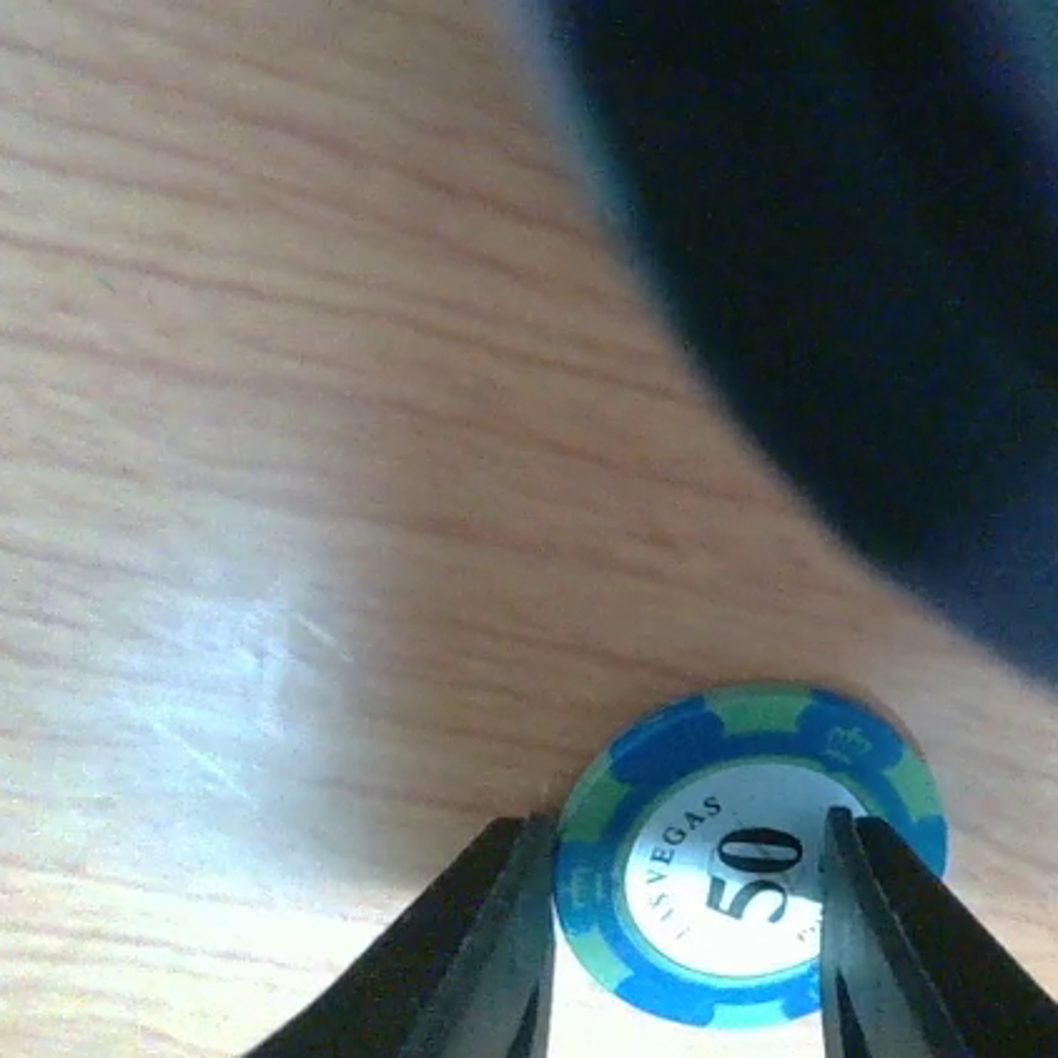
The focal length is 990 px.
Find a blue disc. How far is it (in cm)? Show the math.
Location: (693, 823)
Endpoints: (612, 990), (866, 706)
Span in the image = sqrt((866 - 612)^2 + (990 - 706)^2) = 381 px
True span ≈ 3.9 cm
Depth = focal length * true span / span in the image = 990 * 3.9 / 381 = 10.1 cm
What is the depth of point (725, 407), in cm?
8.5
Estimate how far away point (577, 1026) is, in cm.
10.6
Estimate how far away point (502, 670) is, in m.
0.092
